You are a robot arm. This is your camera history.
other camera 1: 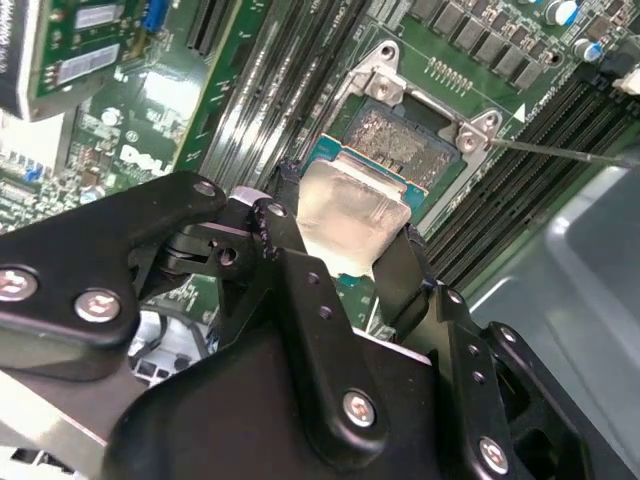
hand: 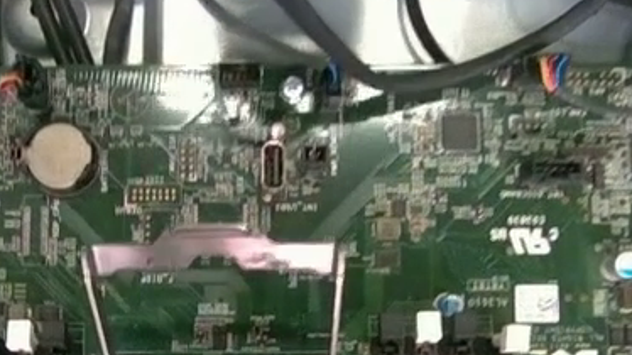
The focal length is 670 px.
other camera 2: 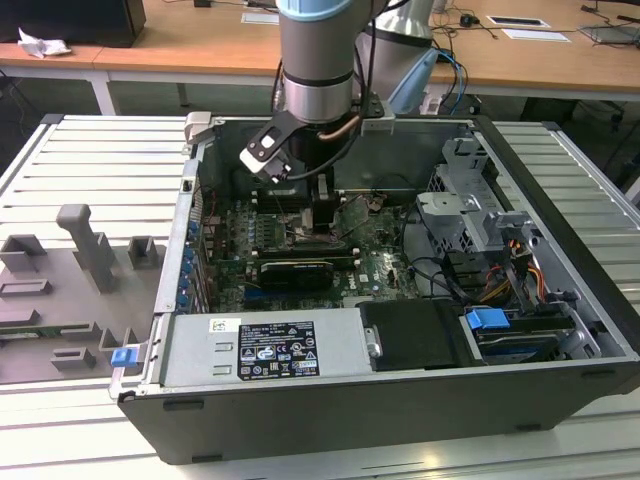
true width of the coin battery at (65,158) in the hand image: 2 cm
